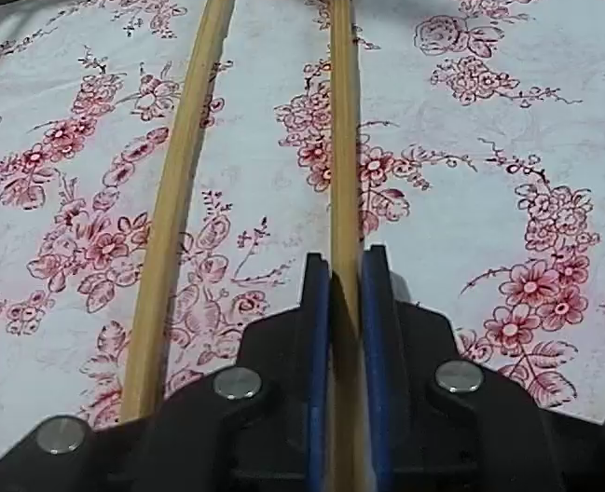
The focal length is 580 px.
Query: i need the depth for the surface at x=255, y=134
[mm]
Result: ~164 millimeters
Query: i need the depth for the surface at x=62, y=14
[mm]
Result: ~216 millimeters
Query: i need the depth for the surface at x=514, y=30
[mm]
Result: ~171 millimeters
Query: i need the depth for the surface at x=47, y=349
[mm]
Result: ~140 millimeters
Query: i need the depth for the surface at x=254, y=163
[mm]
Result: ~160 millimeters
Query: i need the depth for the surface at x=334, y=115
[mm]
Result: ~161 millimeters
